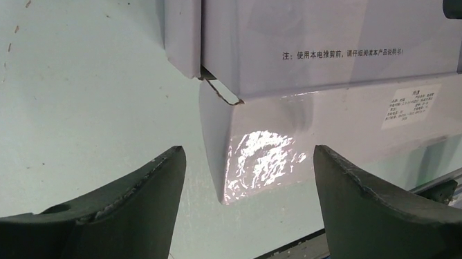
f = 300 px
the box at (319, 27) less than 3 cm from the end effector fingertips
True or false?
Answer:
false
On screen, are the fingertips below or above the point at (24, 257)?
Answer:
above
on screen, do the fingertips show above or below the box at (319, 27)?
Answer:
below
